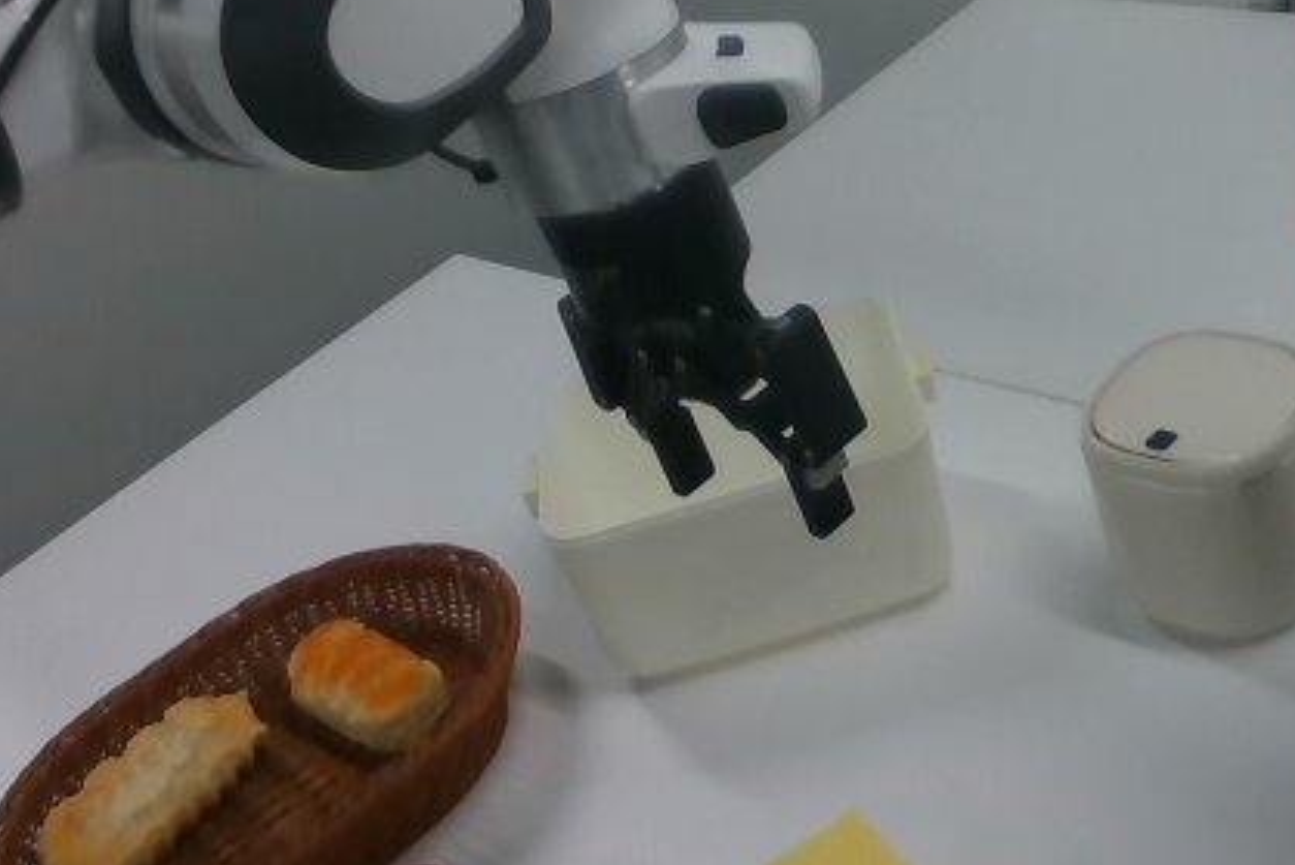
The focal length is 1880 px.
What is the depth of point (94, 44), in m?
0.656
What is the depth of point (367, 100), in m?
0.605
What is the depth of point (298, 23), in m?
0.591
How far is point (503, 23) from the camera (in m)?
0.632
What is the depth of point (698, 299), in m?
0.734
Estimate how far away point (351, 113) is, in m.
0.605
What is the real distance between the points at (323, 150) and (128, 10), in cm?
9.2
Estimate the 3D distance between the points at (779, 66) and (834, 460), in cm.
16.7
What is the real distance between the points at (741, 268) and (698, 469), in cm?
13.6
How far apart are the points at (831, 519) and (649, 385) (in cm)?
9.7
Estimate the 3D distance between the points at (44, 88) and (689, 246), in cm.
23.2
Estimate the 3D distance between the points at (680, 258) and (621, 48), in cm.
8.7
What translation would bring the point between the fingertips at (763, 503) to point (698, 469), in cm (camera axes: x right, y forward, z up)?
-3.2, 2.8, 1.3
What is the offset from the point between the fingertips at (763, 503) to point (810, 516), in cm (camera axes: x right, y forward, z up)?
2.3, -4.4, -0.1
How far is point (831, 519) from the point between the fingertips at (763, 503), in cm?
5.6
